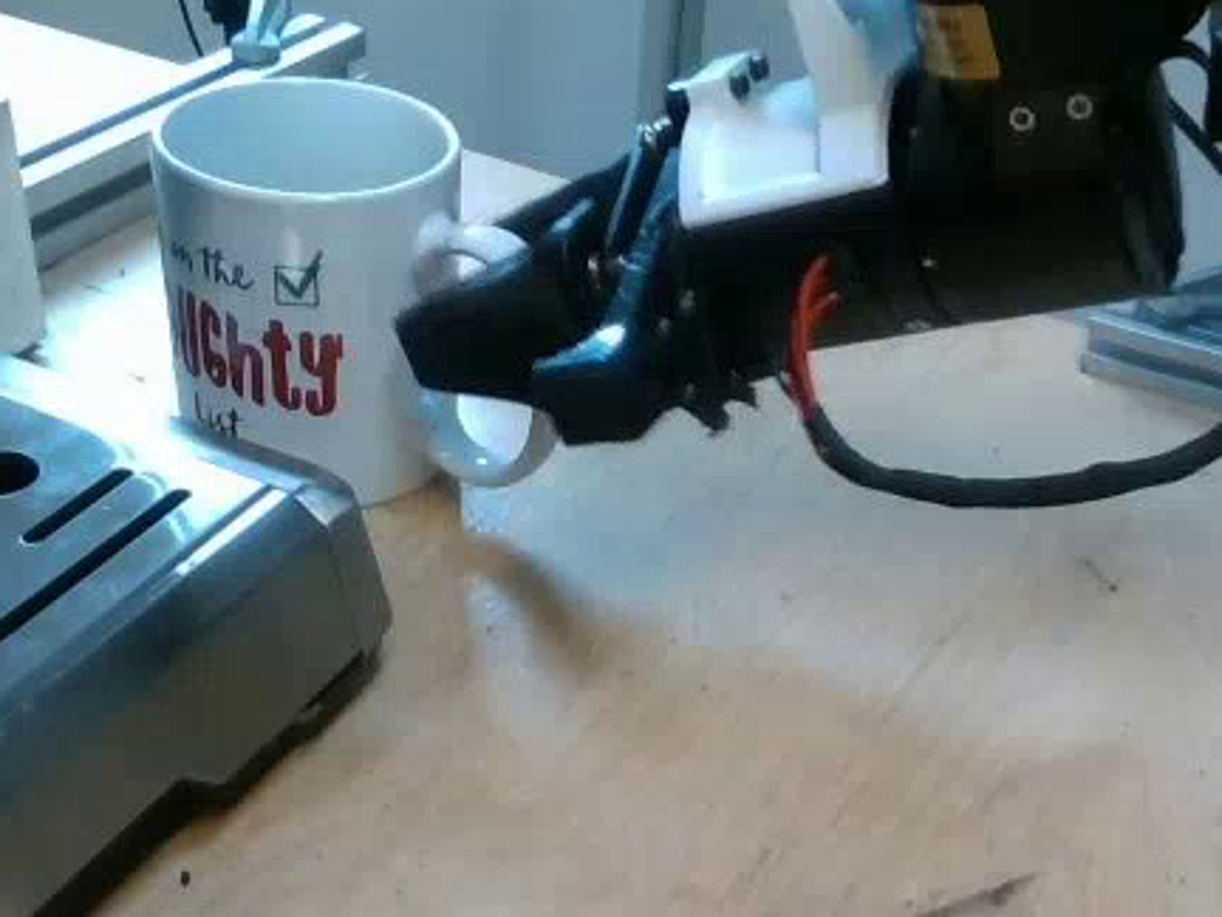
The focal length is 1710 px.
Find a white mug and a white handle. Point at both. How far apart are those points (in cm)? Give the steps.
White mug: at (349, 219), depth ≈ 43.5 cm
White handle: at (448, 241), depth ≈ 45.2 cm
Difference in the image plane ≈ 2.3 cm
Depth difference = 45.2 − 43.5 = 1.7 cm
Total distance = √(difference in the image plane² + depth difference²) = √(2.3² + 1.7²) = 2.9 cm
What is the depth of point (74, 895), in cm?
36.8
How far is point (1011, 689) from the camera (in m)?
0.45
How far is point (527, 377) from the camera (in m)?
0.42
